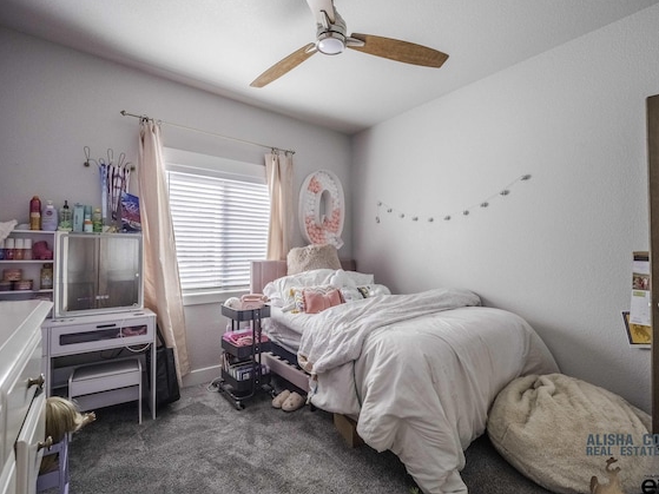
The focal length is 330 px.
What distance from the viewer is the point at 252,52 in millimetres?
2519

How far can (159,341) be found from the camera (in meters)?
2.58

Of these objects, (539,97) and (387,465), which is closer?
(387,465)

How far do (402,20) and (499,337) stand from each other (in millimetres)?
2152

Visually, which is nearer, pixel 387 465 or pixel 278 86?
pixel 387 465

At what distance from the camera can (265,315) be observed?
264cm

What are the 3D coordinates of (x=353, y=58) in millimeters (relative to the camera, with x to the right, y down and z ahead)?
(180, -1446, 2572)

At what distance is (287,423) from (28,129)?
2.71m

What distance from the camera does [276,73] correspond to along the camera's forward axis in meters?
2.21

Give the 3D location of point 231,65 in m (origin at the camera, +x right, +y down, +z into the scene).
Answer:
(-0.78, -1.45, 2.68)

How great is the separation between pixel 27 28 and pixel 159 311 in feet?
7.02

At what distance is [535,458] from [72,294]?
2.90 metres

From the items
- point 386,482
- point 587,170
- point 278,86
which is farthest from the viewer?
point 278,86

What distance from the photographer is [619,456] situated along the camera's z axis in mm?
1632

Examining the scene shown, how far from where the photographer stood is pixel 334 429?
7.11 ft

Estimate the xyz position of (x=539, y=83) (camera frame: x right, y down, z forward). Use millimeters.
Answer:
(1627, -1269, 2606)

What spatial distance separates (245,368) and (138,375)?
74 cm

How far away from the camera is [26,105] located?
7.58ft

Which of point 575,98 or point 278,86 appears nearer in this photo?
point 575,98

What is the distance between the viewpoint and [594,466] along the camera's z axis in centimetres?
159

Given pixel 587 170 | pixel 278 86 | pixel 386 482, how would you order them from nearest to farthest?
pixel 386 482 < pixel 587 170 < pixel 278 86

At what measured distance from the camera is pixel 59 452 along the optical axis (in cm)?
129

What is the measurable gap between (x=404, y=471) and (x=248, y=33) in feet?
9.44
